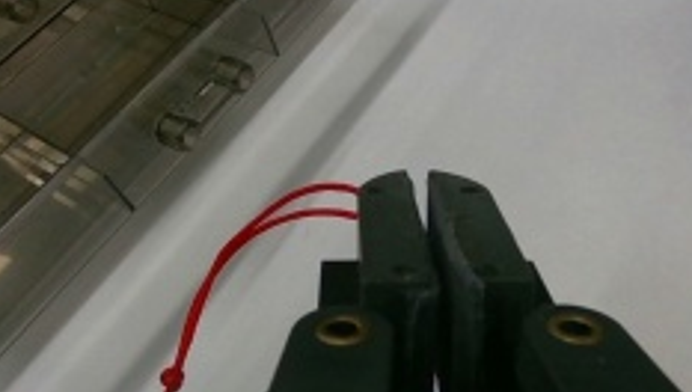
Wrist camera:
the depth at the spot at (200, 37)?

18.9 cm.

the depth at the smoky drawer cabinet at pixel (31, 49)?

21.8 cm.

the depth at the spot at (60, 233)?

17.8 cm.

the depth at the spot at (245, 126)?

26.3 cm.

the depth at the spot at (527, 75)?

24.7 cm.

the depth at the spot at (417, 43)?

27.0 cm.

